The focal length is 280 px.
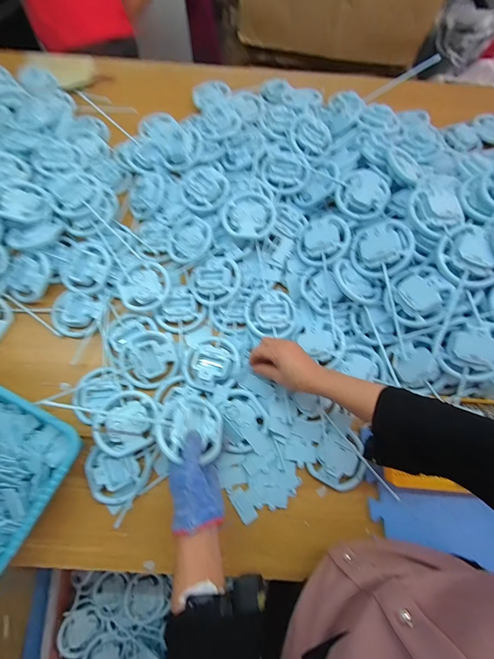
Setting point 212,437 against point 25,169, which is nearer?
point 212,437

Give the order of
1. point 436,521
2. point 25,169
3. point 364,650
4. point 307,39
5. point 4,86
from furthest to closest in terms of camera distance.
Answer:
point 307,39 > point 4,86 > point 25,169 > point 436,521 > point 364,650

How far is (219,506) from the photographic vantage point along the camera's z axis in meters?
0.38

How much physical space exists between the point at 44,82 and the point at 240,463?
1.16 m

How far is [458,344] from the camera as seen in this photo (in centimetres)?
46.1

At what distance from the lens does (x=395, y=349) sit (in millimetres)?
504

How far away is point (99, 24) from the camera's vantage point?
41.50 inches

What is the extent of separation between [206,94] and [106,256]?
587 millimetres

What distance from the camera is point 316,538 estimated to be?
469mm

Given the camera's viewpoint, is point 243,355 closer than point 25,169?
Yes

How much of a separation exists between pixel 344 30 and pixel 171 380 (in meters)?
1.49

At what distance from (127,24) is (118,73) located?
1.709 feet

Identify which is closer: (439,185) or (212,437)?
(212,437)

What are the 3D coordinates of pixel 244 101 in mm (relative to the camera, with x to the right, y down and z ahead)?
(-7, -634, 782)

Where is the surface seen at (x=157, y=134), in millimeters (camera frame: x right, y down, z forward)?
(-234, -510, 733)

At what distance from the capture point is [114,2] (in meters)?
1.06

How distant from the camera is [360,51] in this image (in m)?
1.15

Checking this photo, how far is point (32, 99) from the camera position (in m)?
0.72

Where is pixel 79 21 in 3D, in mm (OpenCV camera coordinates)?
(-602, -1107, 1009)

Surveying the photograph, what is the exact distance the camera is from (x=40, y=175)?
0.65m

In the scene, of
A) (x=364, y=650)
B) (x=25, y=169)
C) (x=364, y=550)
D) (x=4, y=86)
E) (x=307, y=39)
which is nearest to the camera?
(x=364, y=650)

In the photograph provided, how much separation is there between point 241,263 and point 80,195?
0.36m

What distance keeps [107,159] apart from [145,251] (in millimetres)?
293
